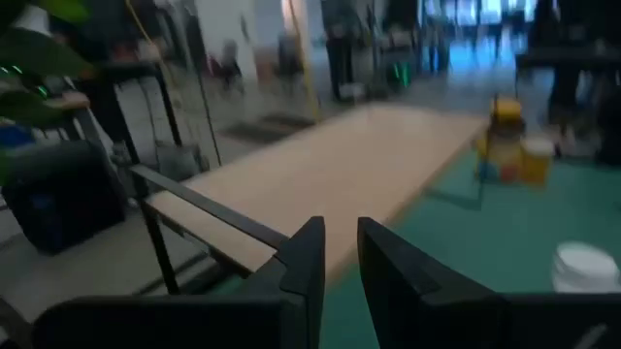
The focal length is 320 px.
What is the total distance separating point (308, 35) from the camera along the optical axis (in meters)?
4.99

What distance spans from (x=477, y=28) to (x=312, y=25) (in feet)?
7.83

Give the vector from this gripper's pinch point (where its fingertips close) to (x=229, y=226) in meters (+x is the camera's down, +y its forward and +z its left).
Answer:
(0.018, 0.128, 0.073)

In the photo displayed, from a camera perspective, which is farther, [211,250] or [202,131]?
[202,131]

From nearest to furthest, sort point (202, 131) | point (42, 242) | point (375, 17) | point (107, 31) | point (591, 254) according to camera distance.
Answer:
1. point (591, 254)
2. point (42, 242)
3. point (107, 31)
4. point (202, 131)
5. point (375, 17)

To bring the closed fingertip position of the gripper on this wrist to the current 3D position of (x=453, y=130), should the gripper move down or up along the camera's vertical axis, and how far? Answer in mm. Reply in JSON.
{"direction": "up", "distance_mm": 78}

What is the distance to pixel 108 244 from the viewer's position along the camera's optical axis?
1.93m

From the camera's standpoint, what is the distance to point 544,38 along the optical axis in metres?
1.02

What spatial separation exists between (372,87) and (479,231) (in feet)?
14.26

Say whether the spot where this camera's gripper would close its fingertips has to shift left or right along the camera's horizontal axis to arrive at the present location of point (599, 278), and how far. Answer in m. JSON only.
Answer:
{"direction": "right", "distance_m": 0.218}

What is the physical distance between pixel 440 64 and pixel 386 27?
3.230 feet

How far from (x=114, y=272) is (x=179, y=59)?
181.6 centimetres

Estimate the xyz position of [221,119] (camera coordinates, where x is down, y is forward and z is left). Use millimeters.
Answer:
(-784, 4256, 1241)

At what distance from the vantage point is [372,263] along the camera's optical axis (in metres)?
0.09

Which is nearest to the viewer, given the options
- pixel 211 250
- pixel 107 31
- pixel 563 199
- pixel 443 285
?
pixel 443 285

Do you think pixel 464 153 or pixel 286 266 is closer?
pixel 286 266

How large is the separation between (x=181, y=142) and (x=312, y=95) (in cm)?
247.2

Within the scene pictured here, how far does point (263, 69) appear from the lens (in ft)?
16.67

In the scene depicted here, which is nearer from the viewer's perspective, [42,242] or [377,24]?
[42,242]

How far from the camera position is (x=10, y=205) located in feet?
5.73

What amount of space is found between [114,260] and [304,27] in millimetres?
4365

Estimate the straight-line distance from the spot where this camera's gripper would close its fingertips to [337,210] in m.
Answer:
0.14

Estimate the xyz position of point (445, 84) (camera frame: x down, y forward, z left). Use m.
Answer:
(-1.397, 4.706, -1.998)

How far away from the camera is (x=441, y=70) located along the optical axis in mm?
4780

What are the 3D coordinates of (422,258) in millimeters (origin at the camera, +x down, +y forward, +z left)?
(19, 73, -25)

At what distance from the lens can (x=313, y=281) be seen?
0.221 ft

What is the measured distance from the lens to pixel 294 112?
14.102 feet
